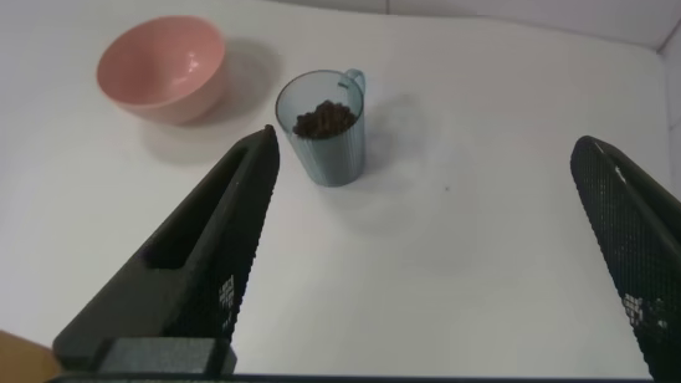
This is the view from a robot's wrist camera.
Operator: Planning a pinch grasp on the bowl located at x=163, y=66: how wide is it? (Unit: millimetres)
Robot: About 146 millimetres across.
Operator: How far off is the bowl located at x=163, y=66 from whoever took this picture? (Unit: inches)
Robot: The bowl located at x=163, y=66 sits about 20.6 inches away.
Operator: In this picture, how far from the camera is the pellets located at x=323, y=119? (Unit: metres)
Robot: 0.420 metres from the camera.
